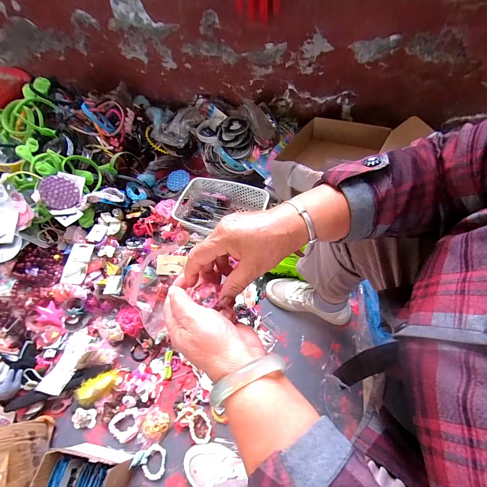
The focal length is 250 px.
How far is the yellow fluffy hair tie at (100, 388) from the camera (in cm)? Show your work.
Edges: (76, 401), (119, 370)
Physical size ≈ 13.5 cm
Size in pixels = √((119 − 76)² + (401 − 370)²) = 53 px
Depth = focal length × physical size / size in pixels = 250 × 13.5 / 53 = 63.7 cm
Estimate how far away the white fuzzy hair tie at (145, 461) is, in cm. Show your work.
Edges: (164, 448), (144, 477)
Physical size ≈ 7.9 cm
Size in pixels = √((164 − 144)² + (477 − 448)²) = 35 px
Depth = focal length × physical size / size in pixels = 250 × 7.9 / 35 = 56.4 cm
